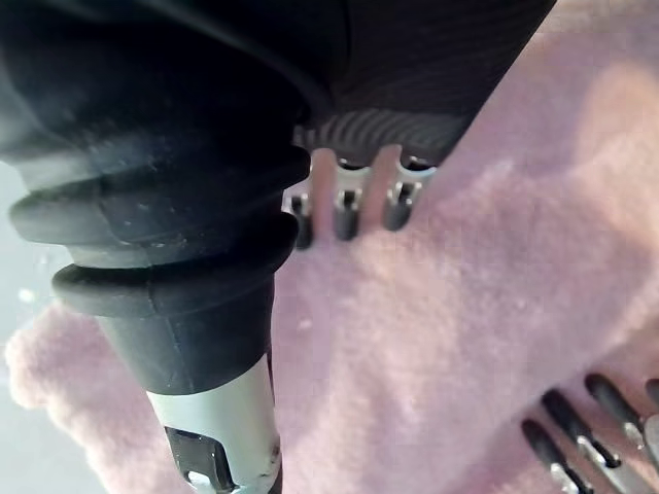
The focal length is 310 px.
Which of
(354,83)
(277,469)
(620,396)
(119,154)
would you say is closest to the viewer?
(119,154)

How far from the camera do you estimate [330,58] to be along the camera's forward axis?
0.06 meters

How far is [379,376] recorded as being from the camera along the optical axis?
19.4cm

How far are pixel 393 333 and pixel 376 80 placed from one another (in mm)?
157

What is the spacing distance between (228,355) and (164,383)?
0.055ft

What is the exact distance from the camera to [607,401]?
7.03 inches

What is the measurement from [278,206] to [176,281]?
26 mm

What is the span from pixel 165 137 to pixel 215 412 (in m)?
0.07

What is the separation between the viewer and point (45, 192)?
0.05 m

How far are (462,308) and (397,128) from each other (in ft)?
0.46

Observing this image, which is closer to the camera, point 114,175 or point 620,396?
point 114,175

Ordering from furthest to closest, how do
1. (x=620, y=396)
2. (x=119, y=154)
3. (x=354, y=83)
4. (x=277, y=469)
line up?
(x=620, y=396) > (x=277, y=469) > (x=354, y=83) > (x=119, y=154)

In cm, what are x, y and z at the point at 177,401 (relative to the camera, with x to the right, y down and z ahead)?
(-3.6, 3.6, 7.8)

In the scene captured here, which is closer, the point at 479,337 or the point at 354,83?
the point at 354,83

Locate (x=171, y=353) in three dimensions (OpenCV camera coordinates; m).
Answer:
(-0.033, 0.021, 0.069)

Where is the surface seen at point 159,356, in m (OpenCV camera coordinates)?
(-0.036, 0.022, 0.070)

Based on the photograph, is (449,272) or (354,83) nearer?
(354,83)

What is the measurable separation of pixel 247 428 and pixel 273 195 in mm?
67

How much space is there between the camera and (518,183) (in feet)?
0.61

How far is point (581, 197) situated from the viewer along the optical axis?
18.7 cm

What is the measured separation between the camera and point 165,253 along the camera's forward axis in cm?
5.7

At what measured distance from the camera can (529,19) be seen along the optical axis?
0.06m

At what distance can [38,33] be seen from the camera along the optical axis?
0.124 ft
